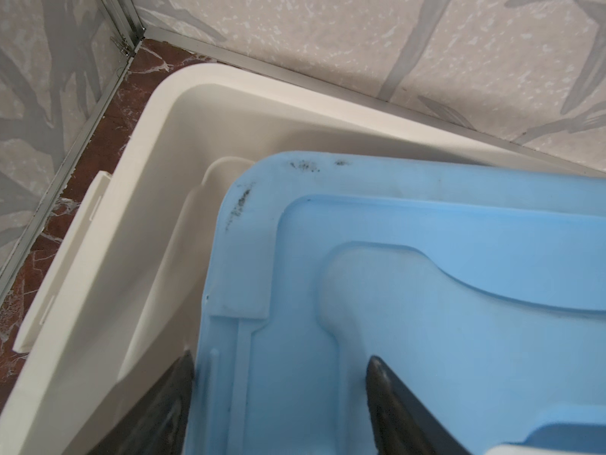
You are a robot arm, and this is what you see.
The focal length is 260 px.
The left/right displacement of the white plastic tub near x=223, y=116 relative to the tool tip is 3.3 cm to the left.
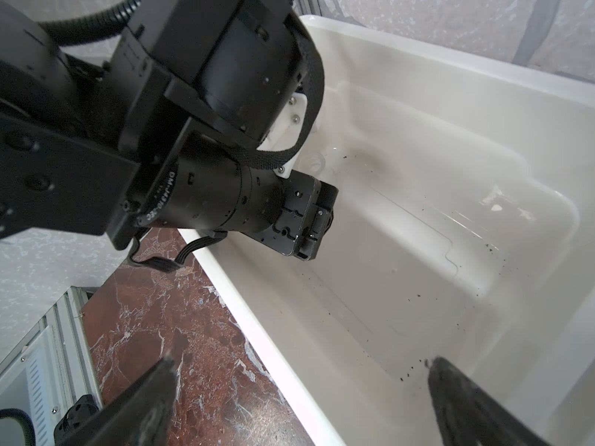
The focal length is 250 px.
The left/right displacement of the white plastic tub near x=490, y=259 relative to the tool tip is 21.1 cm to the right.
